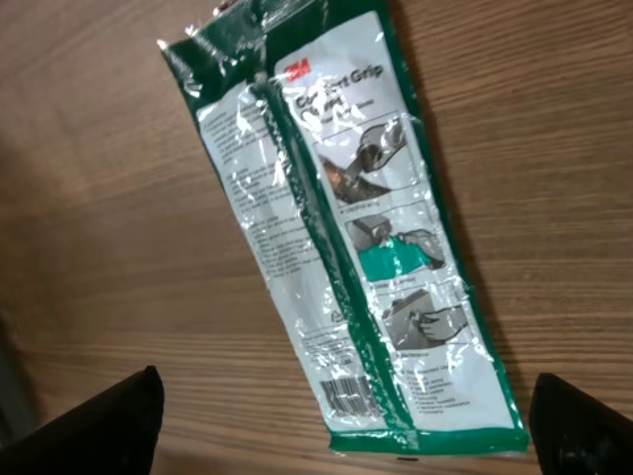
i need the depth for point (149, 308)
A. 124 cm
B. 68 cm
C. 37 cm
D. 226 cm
C
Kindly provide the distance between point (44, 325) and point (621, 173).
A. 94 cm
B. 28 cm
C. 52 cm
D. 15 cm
C
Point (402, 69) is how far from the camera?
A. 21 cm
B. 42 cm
A
